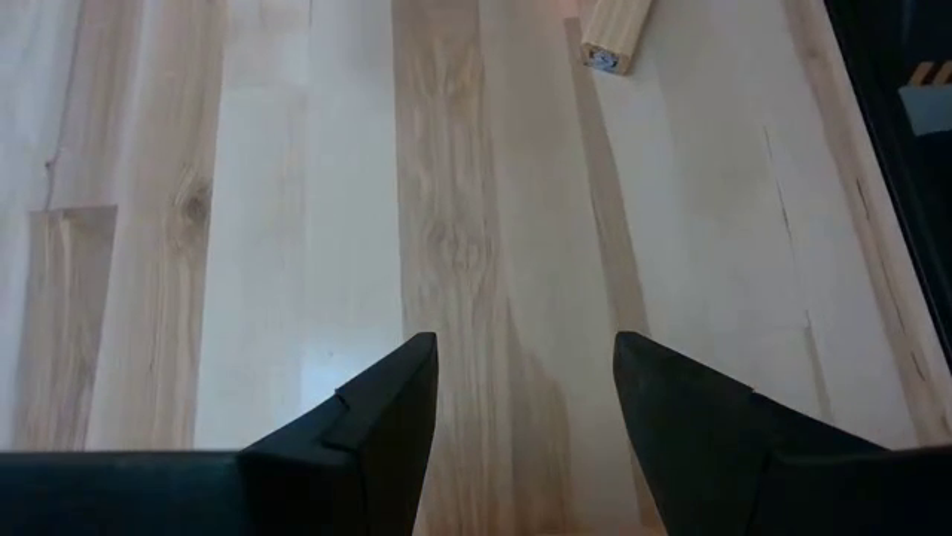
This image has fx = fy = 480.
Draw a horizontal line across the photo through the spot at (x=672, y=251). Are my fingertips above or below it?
Below.
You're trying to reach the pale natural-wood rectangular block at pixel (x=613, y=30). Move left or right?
Right.
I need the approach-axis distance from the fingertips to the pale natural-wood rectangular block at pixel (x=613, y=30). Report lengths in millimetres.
Approx. 166 millimeters.
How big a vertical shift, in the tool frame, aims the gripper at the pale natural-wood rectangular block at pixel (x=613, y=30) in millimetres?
87 millimeters up.
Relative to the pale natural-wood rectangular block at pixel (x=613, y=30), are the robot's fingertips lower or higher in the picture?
Lower.
